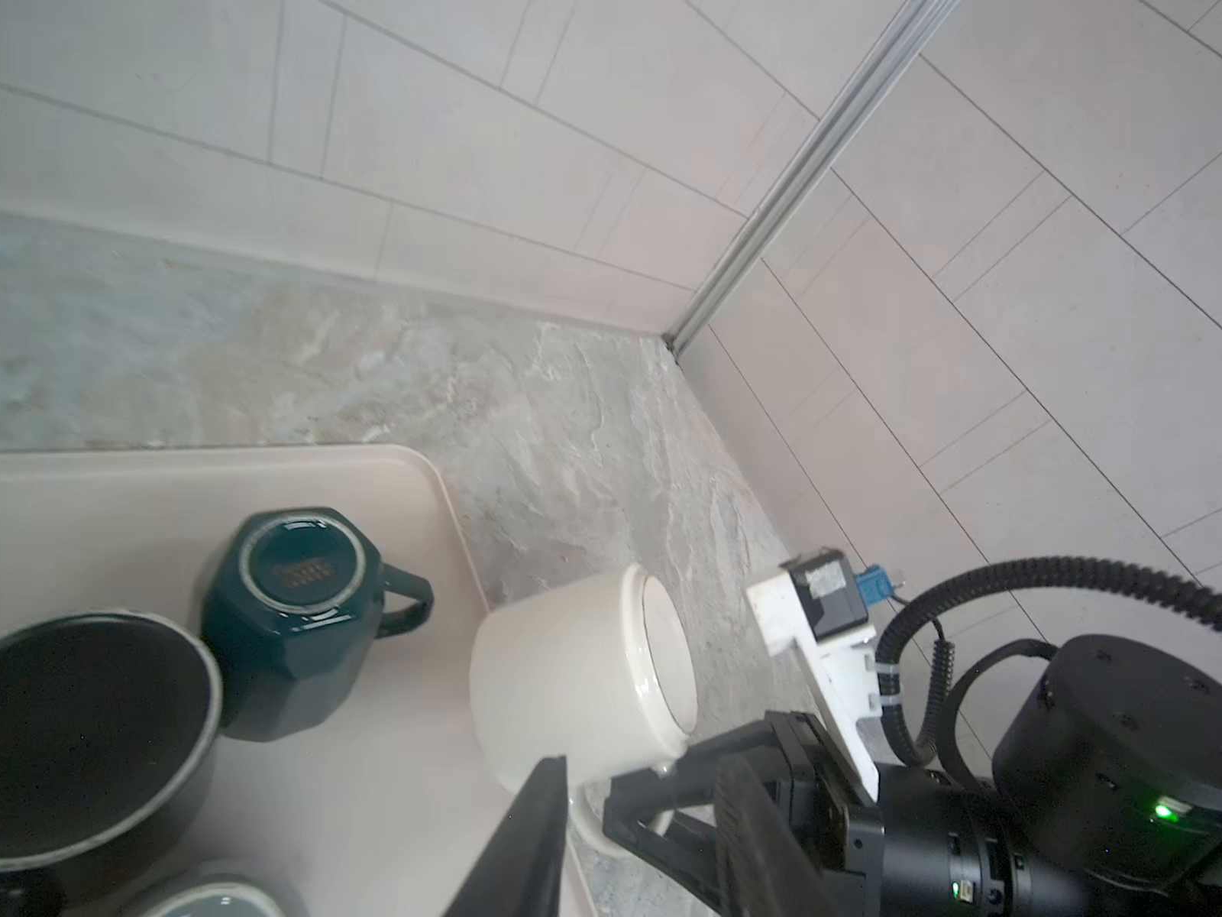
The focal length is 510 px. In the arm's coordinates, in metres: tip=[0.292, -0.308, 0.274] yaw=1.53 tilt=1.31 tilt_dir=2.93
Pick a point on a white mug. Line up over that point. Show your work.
White mug: at (583, 685)
Where the gripper would land: below the image
Gap right in the image ≈ 0.031 m
Gap up in the image ≈ 0.060 m
Image right, in the arm's axes = (cos(yaw), sin(yaw)) = (cos(1.53), sin(1.53)) = (0.041, 0.999)
Image up, in the arm's axes = (-sin(yaw), cos(yaw)) = (-0.999, 0.041)
Move = gap right · image right + gap up · image up = 0.031 · (0.041, 0.999) + 0.060 · (-0.999, 0.041) = (-0.059, 0.033) m
Goal = tip + move = (0.292, -0.308) + (-0.059, 0.033) = (0.233, -0.275) m
Distance to move = √((-0.059)² + 0.033²) = 0.068 m
Lined up already (within 0.02 m)? 0.068 ≥ 0.02, so no
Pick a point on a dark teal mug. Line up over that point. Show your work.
Dark teal mug: at (297, 619)
Where the gripper would land: below the image
Gap right in the image ≈ -0.076 m
Gap up in the image ≈ 0.080 m
Image right, in the arm's axes = (cos(yaw), sin(yaw)) = (cos(1.53), sin(1.53)) = (0.041, 0.999)
Image up, in the arm's axes = (-sin(yaw), cos(yaw)) = (-0.999, 0.041)
Move = gap right · image right + gap up · image up = -0.076 · (0.041, 0.999) + 0.080 · (-0.999, 0.041) = (-0.083, -0.073) m
Goal = tip + move = (0.292, -0.308) + (-0.083, -0.073) = (0.209, -0.381) m
Distance to move = √((-0.083)² + (-0.073)²) = 0.111 m
Lined up already (within 0.02 m)? 0.111 ≥ 0.02, so no
